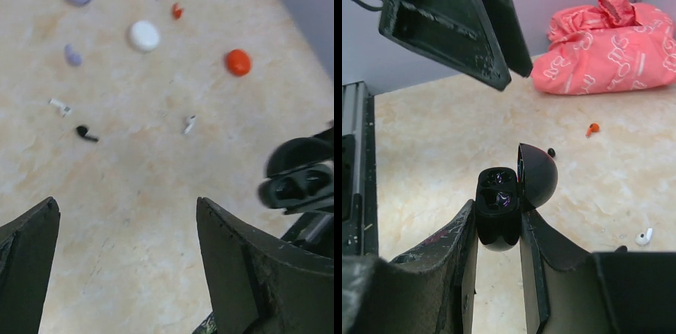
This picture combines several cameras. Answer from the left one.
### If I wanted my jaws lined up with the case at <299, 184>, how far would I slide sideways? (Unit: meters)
0.108 m to the right.

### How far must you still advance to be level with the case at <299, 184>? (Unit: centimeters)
2.9 cm.

